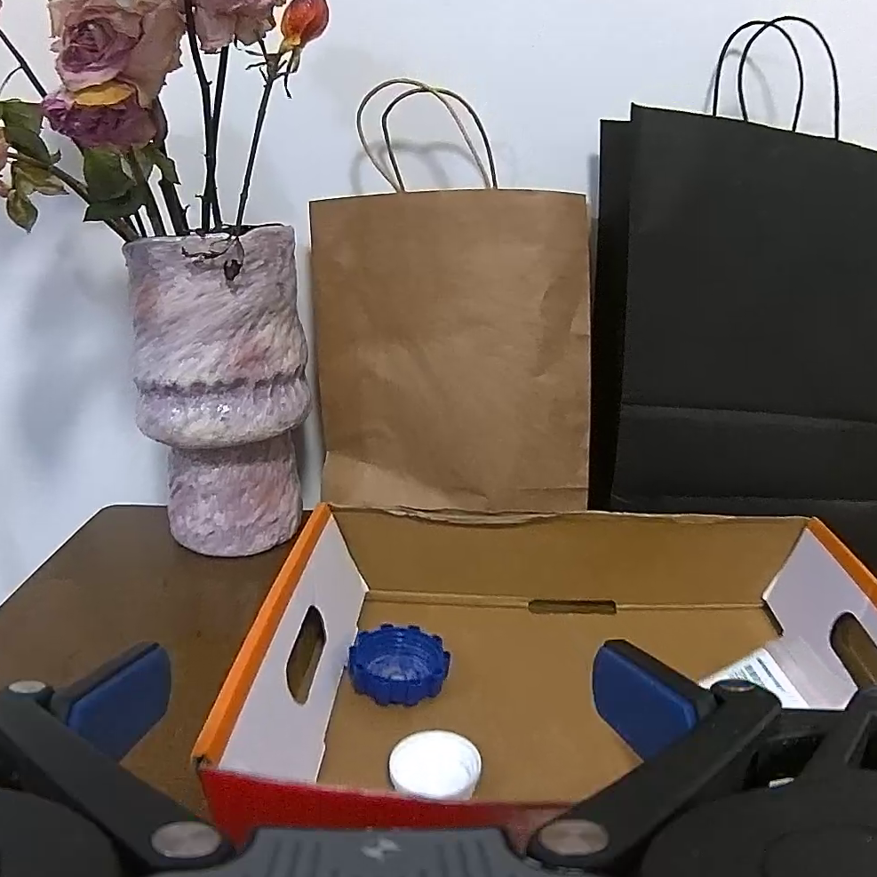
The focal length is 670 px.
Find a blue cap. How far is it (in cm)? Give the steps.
Position in the image: (394, 665)
Edges: (347, 663), (449, 667)
Size in pixels = √((449 - 347)² + (667 - 663)²) = 102 px
Real size ≈ 5.4 cm
Depth = focal length · real size / size in pixels = 670 · 5.4 / 102 = 35.5 cm
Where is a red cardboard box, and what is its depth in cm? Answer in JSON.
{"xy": [522, 597], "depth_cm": 42.5}
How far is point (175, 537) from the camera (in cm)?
51.6
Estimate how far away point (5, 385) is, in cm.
59.1
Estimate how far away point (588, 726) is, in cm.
32.2
